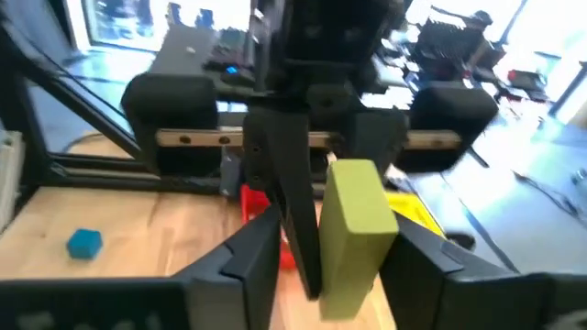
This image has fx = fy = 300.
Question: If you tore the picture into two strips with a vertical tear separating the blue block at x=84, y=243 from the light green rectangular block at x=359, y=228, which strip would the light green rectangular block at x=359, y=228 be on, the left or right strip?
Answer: Right

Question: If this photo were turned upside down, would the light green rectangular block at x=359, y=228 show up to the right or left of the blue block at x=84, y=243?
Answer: Left

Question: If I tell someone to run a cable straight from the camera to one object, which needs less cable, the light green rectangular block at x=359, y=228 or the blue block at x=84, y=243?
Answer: The light green rectangular block

